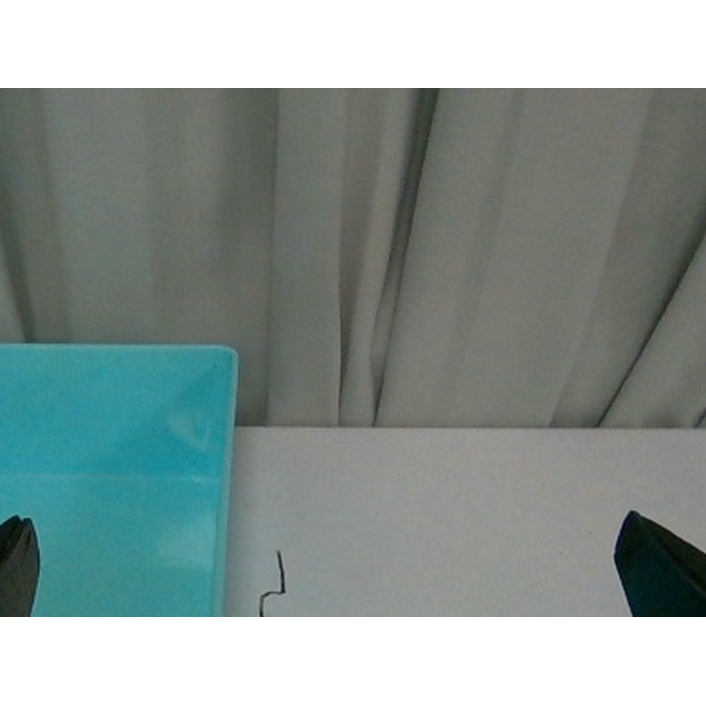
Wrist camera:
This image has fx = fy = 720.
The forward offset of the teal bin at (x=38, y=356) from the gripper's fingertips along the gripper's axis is 12.6 inches.
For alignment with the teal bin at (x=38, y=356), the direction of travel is left.
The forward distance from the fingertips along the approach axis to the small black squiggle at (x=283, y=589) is 8.9 inches.
